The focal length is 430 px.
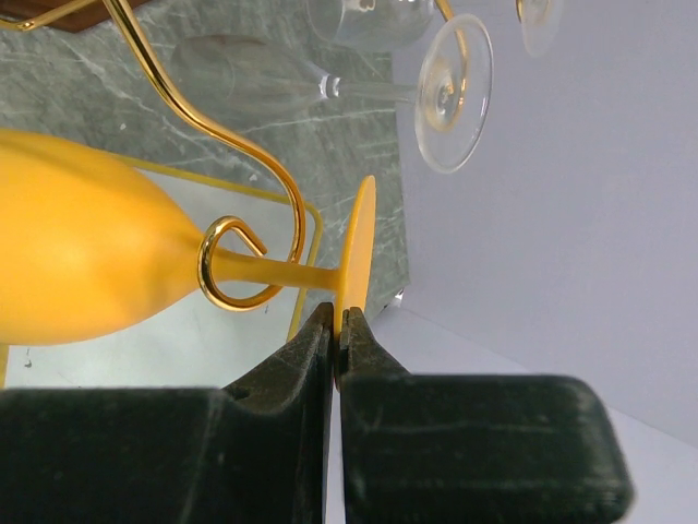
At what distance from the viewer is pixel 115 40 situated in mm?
323

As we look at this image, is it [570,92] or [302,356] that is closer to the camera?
[302,356]

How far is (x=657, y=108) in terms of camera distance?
0.401m

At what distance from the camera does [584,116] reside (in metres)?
0.448

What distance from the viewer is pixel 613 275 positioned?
513mm

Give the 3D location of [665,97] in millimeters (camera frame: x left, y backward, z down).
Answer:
(-285, -392, -149)

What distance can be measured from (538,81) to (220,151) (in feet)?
1.127

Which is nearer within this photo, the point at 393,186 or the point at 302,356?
the point at 302,356

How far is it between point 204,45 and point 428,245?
453 millimetres

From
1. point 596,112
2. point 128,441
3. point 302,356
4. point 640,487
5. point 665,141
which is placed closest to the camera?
point 128,441

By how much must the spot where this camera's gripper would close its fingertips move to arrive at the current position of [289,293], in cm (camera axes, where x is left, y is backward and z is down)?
(5.4, -21.1, 1.2)

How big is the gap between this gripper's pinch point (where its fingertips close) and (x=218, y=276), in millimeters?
48

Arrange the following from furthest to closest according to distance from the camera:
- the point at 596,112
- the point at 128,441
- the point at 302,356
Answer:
the point at 596,112, the point at 302,356, the point at 128,441

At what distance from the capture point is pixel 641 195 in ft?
1.470

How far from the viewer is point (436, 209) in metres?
0.659

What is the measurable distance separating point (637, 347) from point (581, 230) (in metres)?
0.170

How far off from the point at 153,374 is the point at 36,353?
0.273 feet

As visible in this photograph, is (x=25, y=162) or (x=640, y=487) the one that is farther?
(x=640, y=487)

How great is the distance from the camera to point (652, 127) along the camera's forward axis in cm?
41.1

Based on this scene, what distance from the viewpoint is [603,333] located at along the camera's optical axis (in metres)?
0.561

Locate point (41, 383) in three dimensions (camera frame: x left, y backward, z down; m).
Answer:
(0.241, -0.324, 0.095)

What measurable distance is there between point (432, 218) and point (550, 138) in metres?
0.229

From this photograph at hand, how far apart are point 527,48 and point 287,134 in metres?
0.283

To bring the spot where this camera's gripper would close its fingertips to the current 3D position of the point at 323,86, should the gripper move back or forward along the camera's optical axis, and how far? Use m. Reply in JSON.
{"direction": "forward", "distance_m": 0.096}

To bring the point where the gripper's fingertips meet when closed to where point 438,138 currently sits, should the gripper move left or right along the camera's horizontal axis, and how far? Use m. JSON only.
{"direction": "right", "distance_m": 0.043}

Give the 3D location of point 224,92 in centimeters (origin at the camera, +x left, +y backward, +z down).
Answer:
(12.6, -40.5, -15.8)

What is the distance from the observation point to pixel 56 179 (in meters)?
0.137
